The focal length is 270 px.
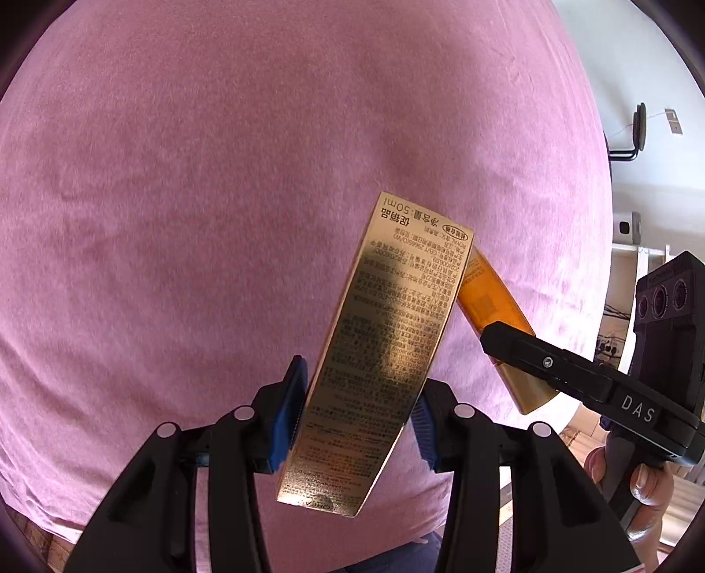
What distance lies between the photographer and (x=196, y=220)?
123mm

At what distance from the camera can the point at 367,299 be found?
0.082 m

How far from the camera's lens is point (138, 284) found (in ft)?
0.377

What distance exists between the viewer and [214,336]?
0.449ft

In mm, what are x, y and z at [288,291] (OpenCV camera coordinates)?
(-36, -1, 150)

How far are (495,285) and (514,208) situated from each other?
0.517 ft

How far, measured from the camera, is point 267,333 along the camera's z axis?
149 mm

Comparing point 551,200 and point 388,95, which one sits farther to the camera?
point 551,200

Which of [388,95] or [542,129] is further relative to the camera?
[542,129]

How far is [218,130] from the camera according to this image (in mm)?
117

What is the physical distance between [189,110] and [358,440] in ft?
0.593

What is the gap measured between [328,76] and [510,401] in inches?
14.56

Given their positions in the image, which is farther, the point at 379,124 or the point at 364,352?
the point at 379,124

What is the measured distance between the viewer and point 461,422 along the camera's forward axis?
0.218 ft

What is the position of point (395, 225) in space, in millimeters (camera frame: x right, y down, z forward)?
(14, -21, 83)

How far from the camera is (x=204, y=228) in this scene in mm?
126

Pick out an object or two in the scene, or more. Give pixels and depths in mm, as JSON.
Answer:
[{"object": "pink bed cover", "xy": [176, 199], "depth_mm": 117}, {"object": "gold carton", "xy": [388, 335], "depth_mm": 83}]

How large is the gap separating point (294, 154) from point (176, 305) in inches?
4.18
